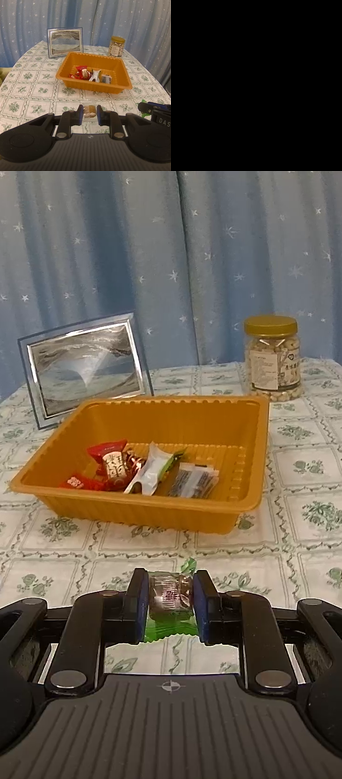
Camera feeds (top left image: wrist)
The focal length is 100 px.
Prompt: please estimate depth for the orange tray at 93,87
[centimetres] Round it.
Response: It's roughly 35 cm from the lens.

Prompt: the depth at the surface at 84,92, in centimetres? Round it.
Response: Roughly 37 cm.

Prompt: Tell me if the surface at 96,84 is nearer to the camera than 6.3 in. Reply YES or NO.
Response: NO

